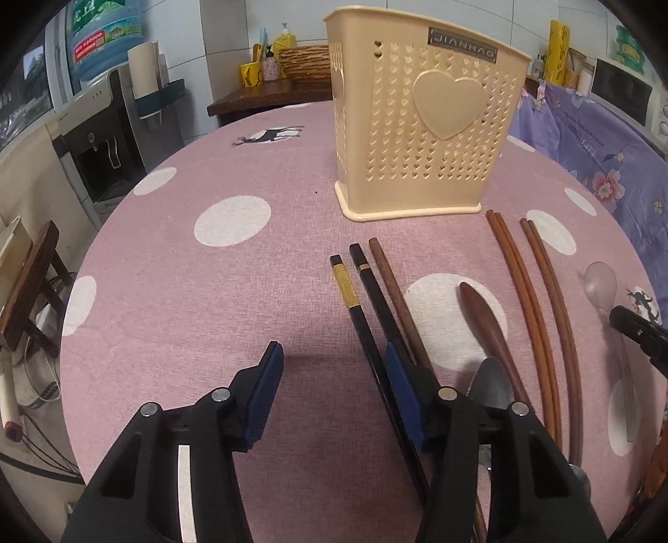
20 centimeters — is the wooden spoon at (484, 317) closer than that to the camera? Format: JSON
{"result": true}
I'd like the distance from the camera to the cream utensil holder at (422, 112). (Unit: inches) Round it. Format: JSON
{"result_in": 5}
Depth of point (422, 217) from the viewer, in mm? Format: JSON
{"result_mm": 199}
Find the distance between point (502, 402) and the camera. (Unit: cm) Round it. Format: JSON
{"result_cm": 9}
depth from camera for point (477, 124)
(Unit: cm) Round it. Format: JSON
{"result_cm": 13}
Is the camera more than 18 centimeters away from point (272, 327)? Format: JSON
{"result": false}
